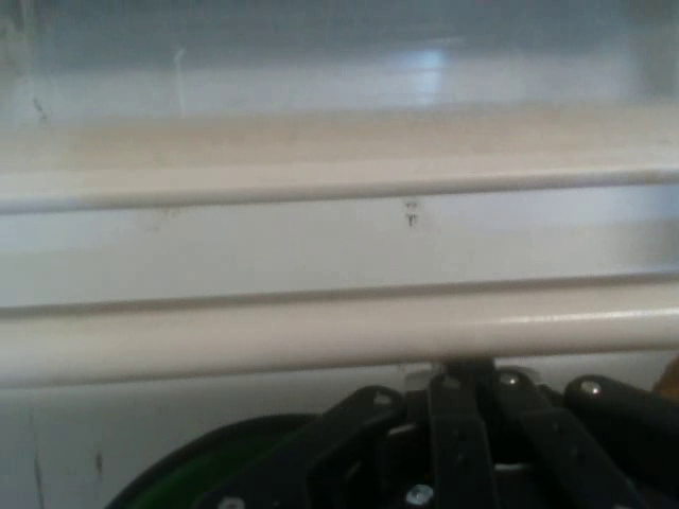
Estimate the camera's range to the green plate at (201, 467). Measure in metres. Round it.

Roughly 0.22 metres

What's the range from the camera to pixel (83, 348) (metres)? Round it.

Roughly 0.15 metres

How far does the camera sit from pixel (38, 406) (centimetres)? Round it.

Roughly 26 centimetres

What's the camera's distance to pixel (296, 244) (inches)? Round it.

Roughly 12 inches

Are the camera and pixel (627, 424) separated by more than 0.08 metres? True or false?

True

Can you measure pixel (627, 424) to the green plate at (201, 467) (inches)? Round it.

Roughly 6 inches

